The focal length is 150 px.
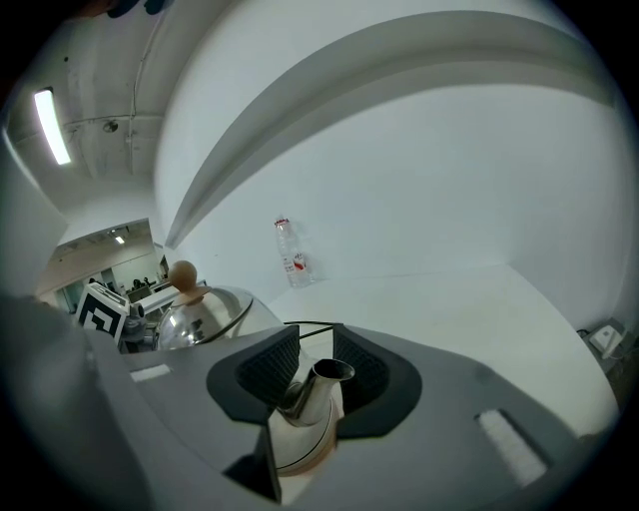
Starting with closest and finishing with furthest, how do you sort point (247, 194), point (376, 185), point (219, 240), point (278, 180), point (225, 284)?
point (376, 185) < point (278, 180) < point (247, 194) < point (219, 240) < point (225, 284)

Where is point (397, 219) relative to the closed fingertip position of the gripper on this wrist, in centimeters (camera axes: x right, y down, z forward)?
(23.5, -15.4, 30.3)

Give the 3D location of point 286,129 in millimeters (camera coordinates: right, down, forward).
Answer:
(-133, -482, 481)

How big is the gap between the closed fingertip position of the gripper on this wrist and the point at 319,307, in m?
0.332

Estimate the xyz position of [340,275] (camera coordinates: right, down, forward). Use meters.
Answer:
(0.079, 0.087, 0.568)

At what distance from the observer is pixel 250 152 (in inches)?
23.67

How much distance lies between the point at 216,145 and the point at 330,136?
50.2cm

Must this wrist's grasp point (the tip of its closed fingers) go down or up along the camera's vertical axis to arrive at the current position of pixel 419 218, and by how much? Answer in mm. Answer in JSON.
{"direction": "up", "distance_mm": 153}

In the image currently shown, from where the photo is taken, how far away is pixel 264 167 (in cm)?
58.8

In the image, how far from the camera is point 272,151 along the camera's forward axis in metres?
0.543

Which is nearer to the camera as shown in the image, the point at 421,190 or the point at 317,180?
the point at 421,190

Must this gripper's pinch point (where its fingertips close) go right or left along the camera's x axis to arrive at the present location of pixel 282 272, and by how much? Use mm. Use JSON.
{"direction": "left", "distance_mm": 182}

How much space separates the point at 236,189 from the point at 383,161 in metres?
0.735

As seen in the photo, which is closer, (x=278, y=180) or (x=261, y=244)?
(x=278, y=180)

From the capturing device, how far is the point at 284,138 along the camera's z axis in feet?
1.634

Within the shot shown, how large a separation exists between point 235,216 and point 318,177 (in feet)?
1.897

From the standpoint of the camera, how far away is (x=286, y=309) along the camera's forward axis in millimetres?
461

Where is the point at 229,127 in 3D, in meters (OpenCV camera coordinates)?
(-0.349, -0.483, 0.423)

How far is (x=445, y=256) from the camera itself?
368 millimetres

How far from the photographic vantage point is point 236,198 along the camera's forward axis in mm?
744

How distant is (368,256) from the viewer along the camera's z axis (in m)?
0.491

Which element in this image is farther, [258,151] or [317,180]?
[258,151]

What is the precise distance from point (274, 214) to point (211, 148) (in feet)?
1.430

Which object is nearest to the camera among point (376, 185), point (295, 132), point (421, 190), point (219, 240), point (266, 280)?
point (421, 190)

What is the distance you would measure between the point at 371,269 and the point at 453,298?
0.865ft

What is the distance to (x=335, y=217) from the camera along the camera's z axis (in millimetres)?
505

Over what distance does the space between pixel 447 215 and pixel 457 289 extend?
0.664ft
